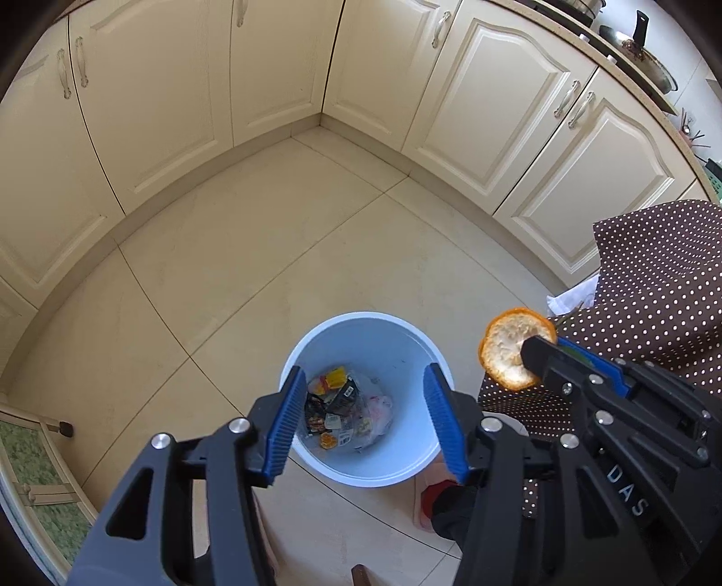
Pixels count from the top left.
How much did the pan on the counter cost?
I can't tell the pan's price from the photo.
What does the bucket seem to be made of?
It seems to be made of plastic.
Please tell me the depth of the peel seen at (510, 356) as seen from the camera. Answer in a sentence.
That's 129 mm.
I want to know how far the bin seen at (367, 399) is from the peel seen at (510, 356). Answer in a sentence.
My estimate is 485 mm.
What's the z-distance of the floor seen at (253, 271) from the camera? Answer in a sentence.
It's 679 mm away.
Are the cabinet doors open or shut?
shut
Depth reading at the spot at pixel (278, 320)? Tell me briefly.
Maybe 639 mm.
